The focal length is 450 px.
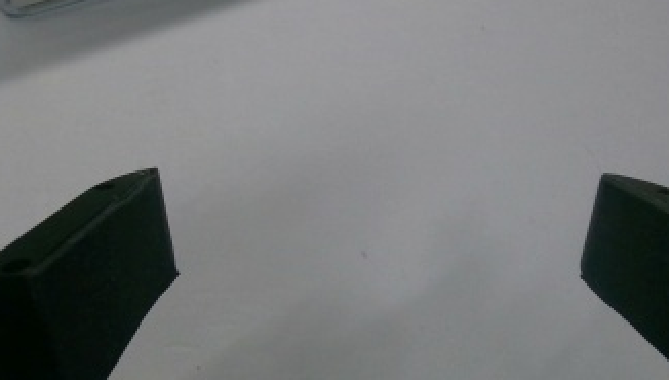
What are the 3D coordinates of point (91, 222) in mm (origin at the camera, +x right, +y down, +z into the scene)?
(-39, 5, 73)

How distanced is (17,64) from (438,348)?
0.695 feet

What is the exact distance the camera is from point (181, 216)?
155 mm

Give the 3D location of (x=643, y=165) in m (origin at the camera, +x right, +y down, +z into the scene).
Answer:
(0.127, -0.010, 0.179)

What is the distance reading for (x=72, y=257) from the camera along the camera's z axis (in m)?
0.067

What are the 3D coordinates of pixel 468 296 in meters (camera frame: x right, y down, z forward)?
(0.043, 0.034, 0.140)

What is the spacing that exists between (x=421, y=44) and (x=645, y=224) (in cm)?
16.6

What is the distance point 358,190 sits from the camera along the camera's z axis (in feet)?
0.542

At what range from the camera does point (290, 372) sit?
0.407 ft

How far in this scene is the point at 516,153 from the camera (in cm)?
17.9

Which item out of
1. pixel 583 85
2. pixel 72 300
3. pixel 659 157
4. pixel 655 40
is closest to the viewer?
pixel 72 300

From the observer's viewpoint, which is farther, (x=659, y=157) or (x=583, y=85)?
(x=583, y=85)

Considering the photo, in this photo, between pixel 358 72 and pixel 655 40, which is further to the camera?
pixel 655 40

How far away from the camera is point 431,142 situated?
0.181m

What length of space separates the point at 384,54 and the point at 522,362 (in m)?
0.150

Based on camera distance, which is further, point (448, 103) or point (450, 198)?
point (448, 103)

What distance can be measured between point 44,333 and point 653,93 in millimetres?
250

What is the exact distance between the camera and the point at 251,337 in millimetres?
130

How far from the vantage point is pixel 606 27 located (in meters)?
0.240

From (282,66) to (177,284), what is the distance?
0.370 feet

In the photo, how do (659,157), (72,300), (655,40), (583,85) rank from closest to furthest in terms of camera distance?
(72,300) < (659,157) < (583,85) < (655,40)

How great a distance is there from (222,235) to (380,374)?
6.8cm

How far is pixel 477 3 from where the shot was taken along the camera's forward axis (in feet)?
0.817
